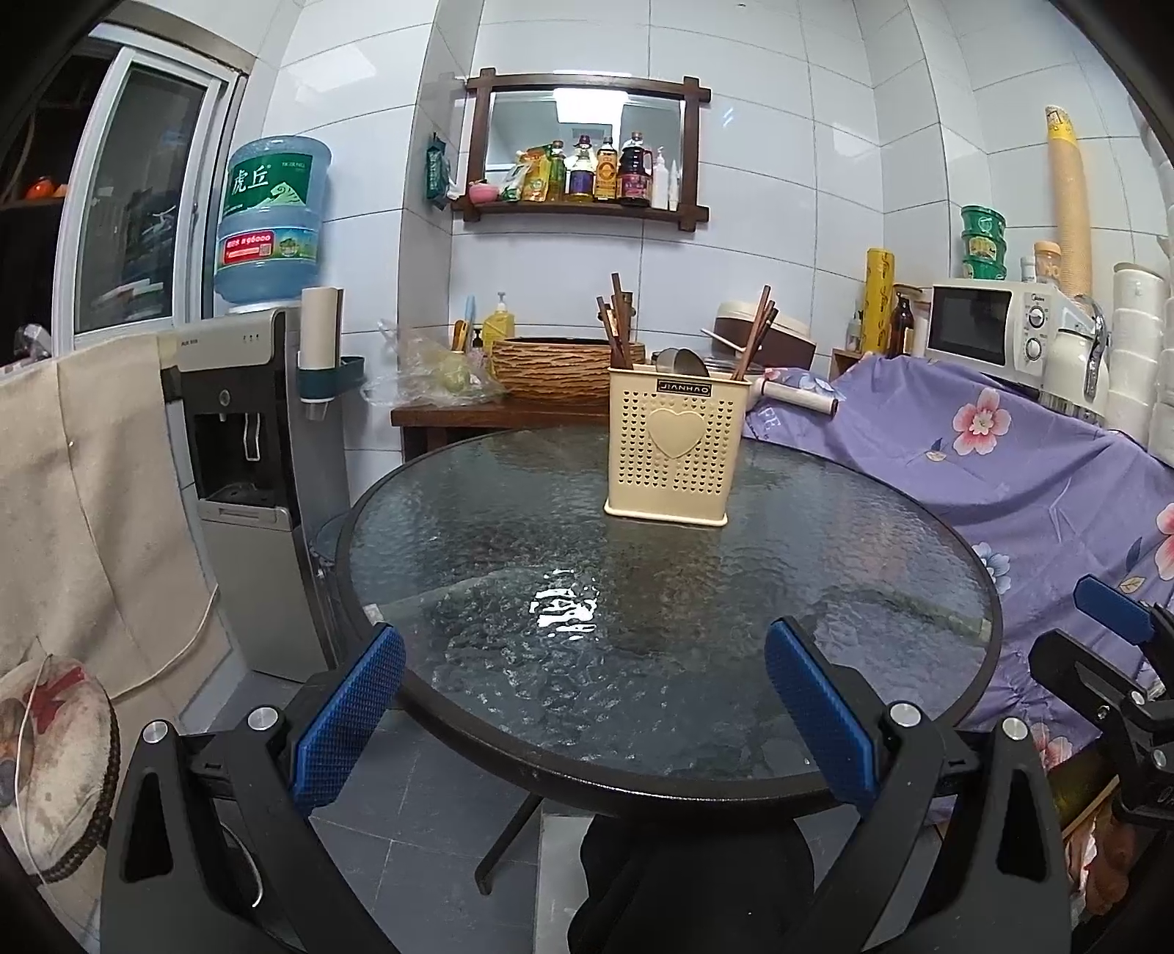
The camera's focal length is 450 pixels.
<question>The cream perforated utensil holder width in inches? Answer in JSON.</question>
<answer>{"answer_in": 5.1}</answer>
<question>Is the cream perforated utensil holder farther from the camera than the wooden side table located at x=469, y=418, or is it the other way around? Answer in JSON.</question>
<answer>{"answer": "wooden side table"}</answer>
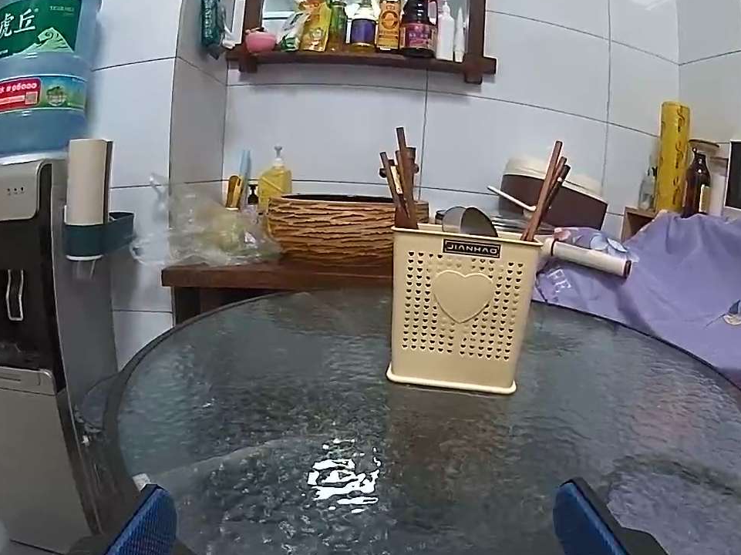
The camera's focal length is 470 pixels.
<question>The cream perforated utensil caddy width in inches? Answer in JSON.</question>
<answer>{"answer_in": 5.1}</answer>
